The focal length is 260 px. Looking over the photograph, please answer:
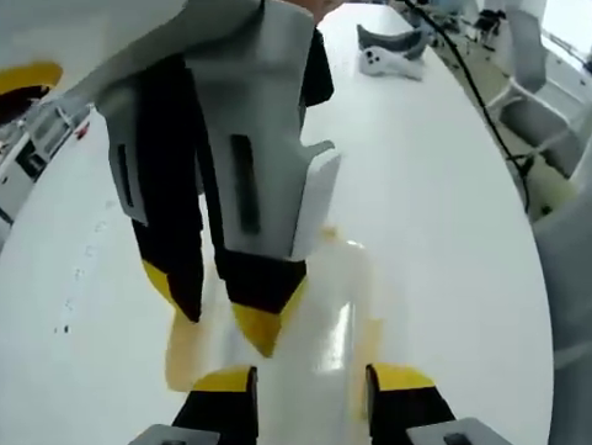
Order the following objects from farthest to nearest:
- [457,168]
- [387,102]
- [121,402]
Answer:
1. [387,102]
2. [457,168]
3. [121,402]

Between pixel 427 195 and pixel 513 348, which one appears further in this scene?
pixel 427 195

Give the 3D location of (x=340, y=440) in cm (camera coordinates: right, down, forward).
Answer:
(3.2, 16.9, 15.0)

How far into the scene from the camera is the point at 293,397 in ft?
0.58

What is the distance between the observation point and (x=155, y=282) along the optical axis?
118 millimetres

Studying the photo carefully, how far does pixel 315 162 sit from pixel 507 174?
369 millimetres

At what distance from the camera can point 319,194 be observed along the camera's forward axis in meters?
0.07

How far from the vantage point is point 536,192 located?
97.8 cm

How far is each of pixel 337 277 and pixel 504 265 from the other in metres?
0.18

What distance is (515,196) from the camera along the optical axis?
0.838 ft

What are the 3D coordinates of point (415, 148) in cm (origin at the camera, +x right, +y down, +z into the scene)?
(15.9, -10.3, 31.9)

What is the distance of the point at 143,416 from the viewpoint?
17.0 centimetres

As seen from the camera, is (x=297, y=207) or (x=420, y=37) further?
(x=420, y=37)

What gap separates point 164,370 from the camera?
19.8 cm

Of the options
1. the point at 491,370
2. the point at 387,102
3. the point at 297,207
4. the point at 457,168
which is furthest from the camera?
the point at 387,102

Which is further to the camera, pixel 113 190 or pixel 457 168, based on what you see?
pixel 113 190

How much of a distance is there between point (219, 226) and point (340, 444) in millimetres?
194

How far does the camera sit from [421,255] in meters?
0.23

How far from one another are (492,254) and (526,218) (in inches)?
3.63

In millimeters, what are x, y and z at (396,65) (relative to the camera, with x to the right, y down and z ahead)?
(197, -324, 436)

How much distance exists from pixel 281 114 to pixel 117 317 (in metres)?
0.30

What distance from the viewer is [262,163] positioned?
60mm

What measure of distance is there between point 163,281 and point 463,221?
284 millimetres
